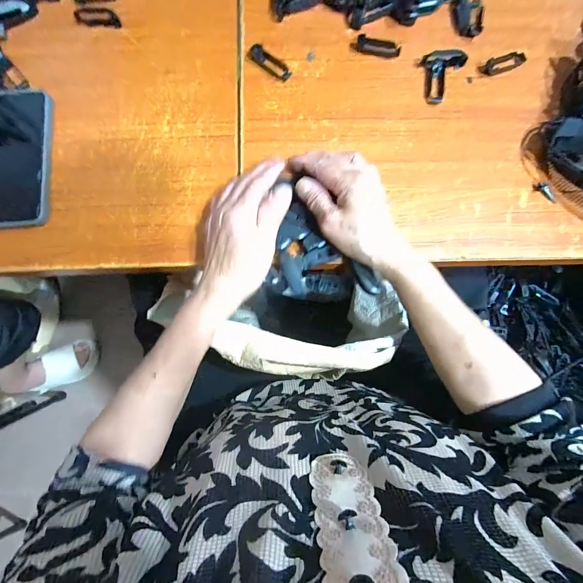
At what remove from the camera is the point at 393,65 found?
383 millimetres

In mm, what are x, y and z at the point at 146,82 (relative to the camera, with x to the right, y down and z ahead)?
(-180, -260, 375)

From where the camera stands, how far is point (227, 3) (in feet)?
1.282

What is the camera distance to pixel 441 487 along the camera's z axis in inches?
7.63

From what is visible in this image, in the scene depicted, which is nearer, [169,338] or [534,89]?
[169,338]

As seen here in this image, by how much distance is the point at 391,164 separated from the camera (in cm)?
35.9

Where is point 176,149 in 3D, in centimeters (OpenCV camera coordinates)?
(-13.6, -16.9, 36.0)

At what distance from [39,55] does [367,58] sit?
0.411m

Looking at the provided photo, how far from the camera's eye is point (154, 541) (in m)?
0.191

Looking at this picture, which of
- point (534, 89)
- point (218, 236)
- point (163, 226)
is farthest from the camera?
point (534, 89)

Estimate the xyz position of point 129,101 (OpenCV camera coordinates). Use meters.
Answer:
(-0.199, -0.234, 0.372)

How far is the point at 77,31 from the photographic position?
15.01 inches

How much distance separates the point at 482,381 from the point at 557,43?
0.458m

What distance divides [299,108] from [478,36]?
26.3 centimetres

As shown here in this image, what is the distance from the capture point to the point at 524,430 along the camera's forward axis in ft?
0.838

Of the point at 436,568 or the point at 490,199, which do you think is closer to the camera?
the point at 436,568

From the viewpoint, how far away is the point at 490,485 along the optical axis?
204 millimetres

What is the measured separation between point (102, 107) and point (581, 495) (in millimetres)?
577

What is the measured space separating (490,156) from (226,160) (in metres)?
0.315

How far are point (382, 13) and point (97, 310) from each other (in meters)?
0.944

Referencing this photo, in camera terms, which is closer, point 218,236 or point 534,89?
point 218,236

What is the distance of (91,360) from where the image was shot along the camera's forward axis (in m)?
0.866

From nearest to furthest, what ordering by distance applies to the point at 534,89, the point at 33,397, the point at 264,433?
the point at 264,433
the point at 534,89
the point at 33,397
